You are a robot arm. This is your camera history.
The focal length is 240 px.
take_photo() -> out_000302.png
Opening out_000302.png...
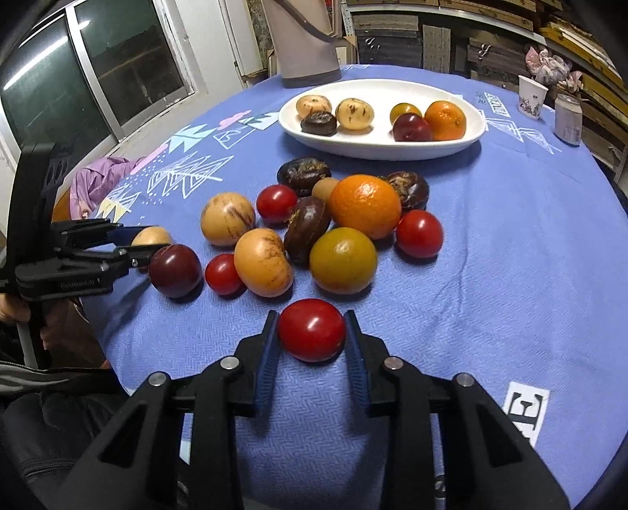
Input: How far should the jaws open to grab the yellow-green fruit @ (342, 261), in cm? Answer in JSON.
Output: {"value_cm": 3.7}
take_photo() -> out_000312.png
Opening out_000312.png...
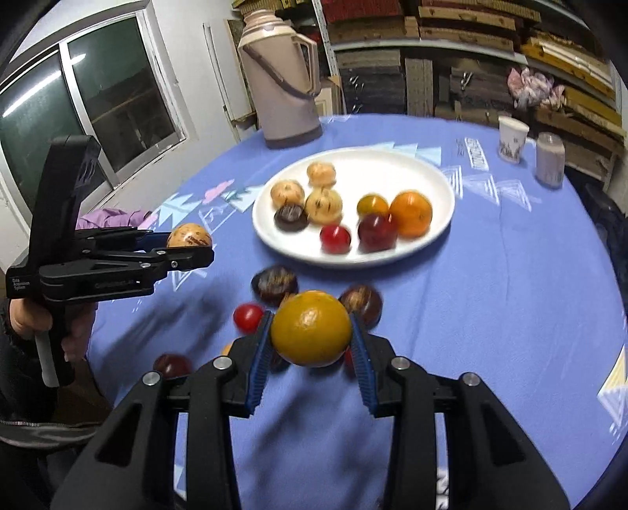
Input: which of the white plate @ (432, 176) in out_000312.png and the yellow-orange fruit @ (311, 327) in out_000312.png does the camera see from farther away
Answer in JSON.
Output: {"value": "white plate"}
